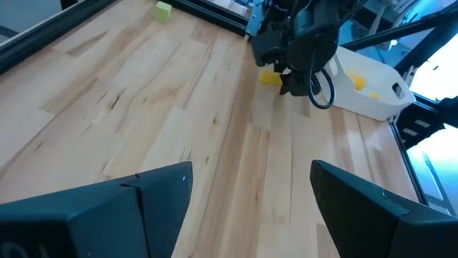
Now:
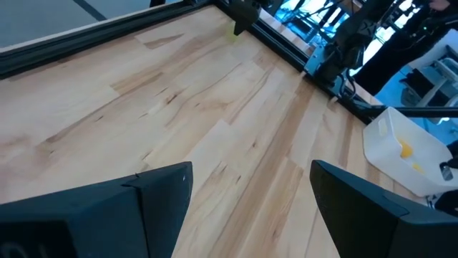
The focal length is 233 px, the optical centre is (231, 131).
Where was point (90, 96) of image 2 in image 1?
[20, 125]
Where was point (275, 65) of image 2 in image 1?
[216, 36]
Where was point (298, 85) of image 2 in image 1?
[245, 50]
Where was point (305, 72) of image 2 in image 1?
[248, 35]
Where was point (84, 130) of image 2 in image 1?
[25, 163]
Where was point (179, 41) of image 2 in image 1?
[106, 39]
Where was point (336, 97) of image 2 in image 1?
hidden
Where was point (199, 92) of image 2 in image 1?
[143, 86]
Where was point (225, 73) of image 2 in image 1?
[165, 59]
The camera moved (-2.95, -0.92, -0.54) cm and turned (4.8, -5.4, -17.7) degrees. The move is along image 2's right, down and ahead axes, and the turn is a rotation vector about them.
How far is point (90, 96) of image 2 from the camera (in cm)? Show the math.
In image 1: (20, 125)
Lens distortion: small
Without the rotation = (20, 125) rotated by (-4.8, 5.4, 17.7) degrees = (66, 88)
Disparity in x = 66 - 90 = -24 px
Pixels from centre = 66 - 231 = -165 px
Depth = (focal length * move right - pixels from centre * move ahead) / disparity = (233 * (-2.95) - (-165) * (-0.54)) / (-24) = (-687.35 - 89.1) / (-24) = -776.45 / (-24) = 32.4 cm
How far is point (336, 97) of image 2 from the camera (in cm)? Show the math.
In image 1: hidden, so can't triangulate
Estimated depth: about 60.2 cm
